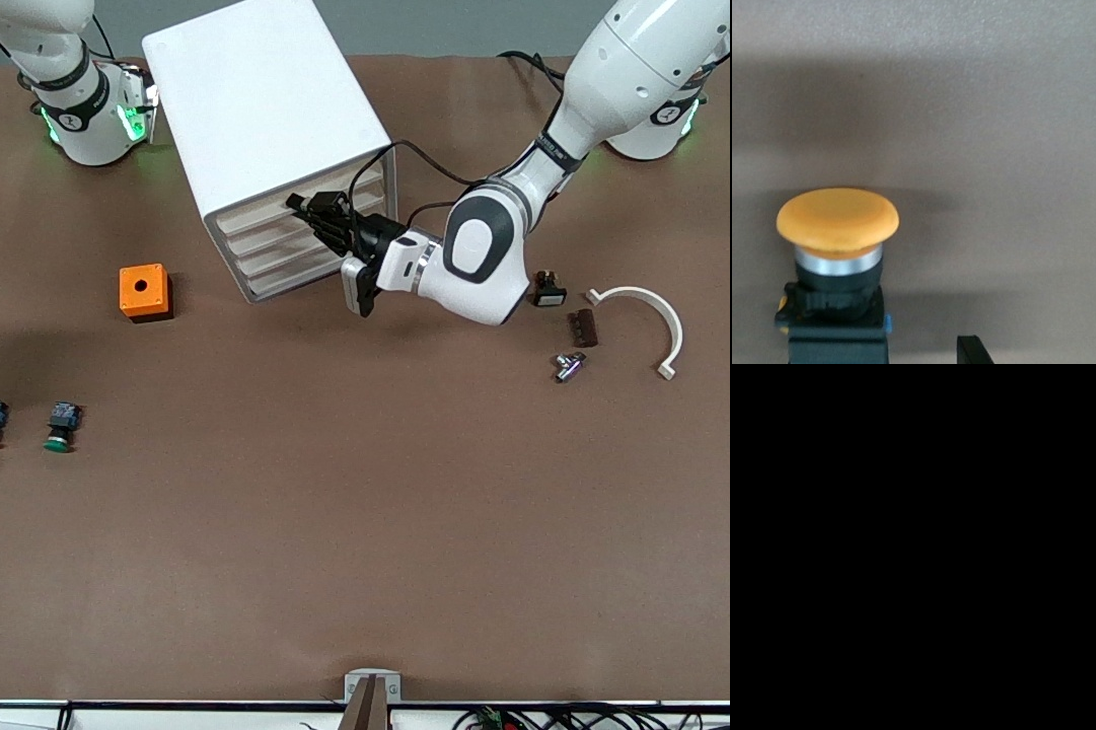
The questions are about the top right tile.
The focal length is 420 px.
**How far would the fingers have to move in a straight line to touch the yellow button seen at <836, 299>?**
0.04 meters

